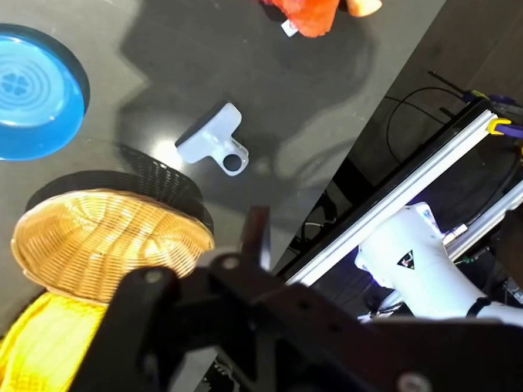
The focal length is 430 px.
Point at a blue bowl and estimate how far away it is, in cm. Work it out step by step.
Position in the image: (8, 96)
Opposite edges: (10, 24), (10, 161)
Apparent size = 161 − 24 = 137 px
Real size ≈ 12.6 cm
Distance = focal length × real size ÷ apparent size = 430 × 12.6 ÷ 137 = 39.5 cm
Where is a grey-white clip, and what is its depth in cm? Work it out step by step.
Position in the image: (214, 140)
Opposite edges: (199, 119), (237, 174)
Apparent size = √((237 − 199)² + (174 − 119)²) = 67 px
Real size ≈ 7.9 cm
Distance = focal length × real size ÷ apparent size = 430 × 7.9 ÷ 67 = 50.7 cm
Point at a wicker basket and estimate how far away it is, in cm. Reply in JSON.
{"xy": [108, 239], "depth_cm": 54.6}
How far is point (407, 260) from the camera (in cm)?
78.0
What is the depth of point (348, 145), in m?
0.612
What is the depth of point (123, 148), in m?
0.491
